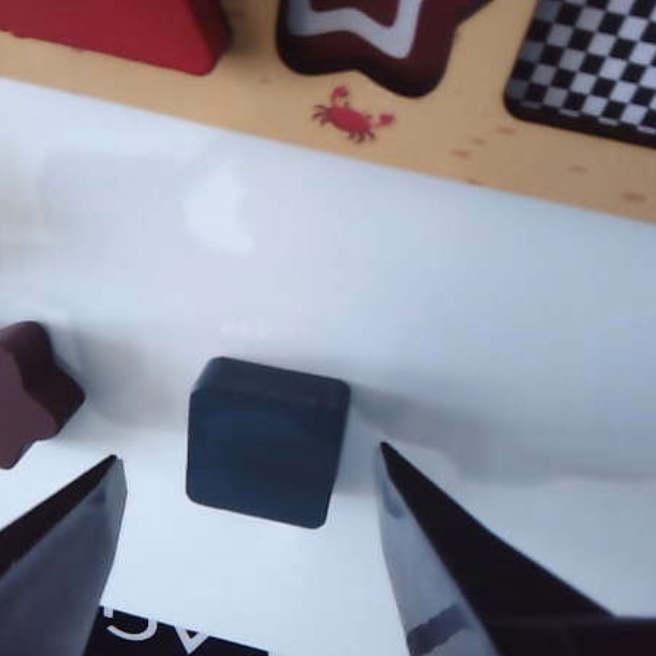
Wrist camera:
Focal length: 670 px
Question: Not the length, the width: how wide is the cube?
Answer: 3.2 cm

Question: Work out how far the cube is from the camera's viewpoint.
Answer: 13.7 cm

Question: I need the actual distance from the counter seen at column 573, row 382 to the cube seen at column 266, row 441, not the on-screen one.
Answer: 6.2 cm

